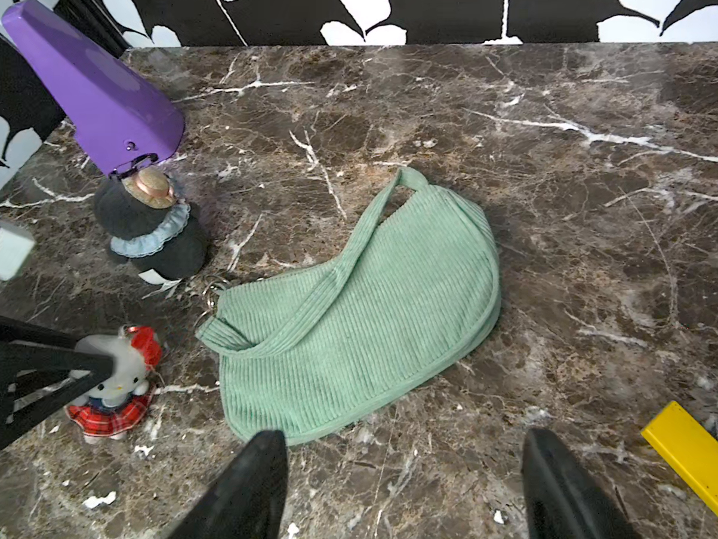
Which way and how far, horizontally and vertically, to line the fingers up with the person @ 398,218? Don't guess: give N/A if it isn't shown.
N/A
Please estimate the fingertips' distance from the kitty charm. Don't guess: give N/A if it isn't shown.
Roughly 33.5cm
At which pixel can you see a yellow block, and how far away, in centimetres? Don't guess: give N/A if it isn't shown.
703,469, 24.6cm
